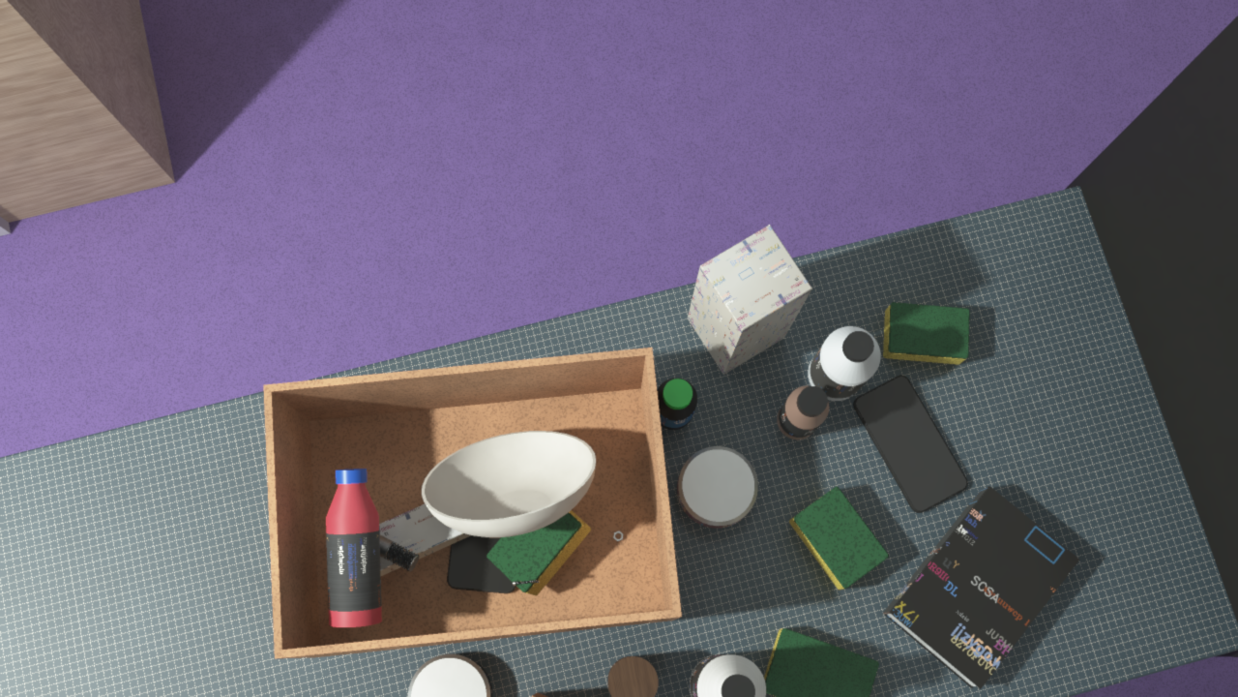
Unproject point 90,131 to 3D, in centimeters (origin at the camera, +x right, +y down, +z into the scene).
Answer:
(-83.9, -34.5, 206.4)

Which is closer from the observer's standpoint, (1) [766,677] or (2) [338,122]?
(1) [766,677]

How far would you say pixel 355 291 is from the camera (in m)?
2.289

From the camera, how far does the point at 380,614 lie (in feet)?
4.177

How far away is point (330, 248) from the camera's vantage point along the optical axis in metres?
2.306

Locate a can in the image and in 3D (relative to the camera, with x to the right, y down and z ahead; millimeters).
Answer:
(717, 487), at (104, 147, 1382)

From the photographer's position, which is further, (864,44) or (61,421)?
(864,44)

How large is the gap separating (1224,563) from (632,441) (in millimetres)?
644

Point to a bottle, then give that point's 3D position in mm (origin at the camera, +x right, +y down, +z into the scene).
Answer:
[844,362], at (230, 14, 1327)

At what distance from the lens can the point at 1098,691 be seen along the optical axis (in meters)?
2.147

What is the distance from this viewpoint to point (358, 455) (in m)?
1.418

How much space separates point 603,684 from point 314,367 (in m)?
1.074

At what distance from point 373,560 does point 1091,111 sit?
1692 mm

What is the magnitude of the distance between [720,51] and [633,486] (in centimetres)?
121.9

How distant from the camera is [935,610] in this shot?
135.6 centimetres

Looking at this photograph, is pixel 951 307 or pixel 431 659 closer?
pixel 431 659

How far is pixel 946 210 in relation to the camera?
2.333m

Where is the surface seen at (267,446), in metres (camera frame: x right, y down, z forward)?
(-0.338, 0.094, 1.251)

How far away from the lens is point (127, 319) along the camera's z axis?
227.3 cm
